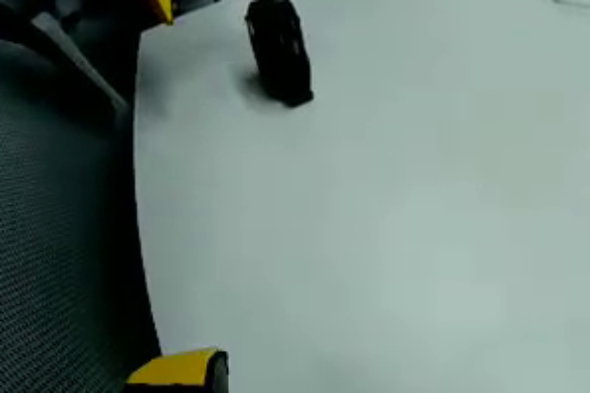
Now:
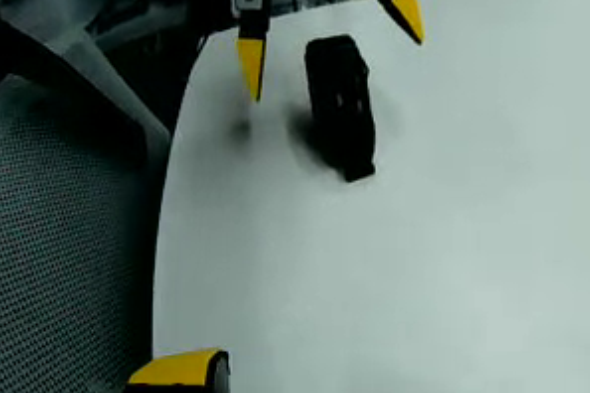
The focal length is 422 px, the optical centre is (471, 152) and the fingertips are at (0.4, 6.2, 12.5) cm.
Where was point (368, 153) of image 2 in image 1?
[306, 84]
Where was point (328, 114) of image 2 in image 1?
[273, 54]
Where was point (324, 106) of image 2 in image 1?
[267, 50]
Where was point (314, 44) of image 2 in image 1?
[254, 4]
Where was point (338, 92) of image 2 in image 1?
[280, 33]
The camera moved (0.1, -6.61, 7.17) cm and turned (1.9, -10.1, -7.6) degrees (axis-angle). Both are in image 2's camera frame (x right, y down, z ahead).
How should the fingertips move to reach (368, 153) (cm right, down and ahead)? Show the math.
In image 1: (306, 84)
Lens distortion: too large to triangulate
Estimated depth ≈ 31.1 cm
Right of the camera ≈ -7.8 cm
Down from the camera ≈ 0.1 cm
From the fingertips = (right, down, depth) - fingertips = (-7.8, 0.1, 31.1) - (0.4, 6.2, 12.5) = (-8.2, -6.1, 18.6) cm
Would closing now pinch that exact spot? no
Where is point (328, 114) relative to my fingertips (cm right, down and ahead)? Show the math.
In image 1: (273, 54)
Lens distortion: too large to triangulate
Estimated depth ≈ 29.6 cm
Right of the camera ≈ -10.5 cm
Down from the camera ≈ -2.8 cm
From the fingertips = (right, down, depth) - fingertips = (-10.5, -2.8, 29.6) - (0.4, 6.2, 12.5) = (-10.9, -9.0, 17.1) cm
Would closing now pinch that exact spot? no
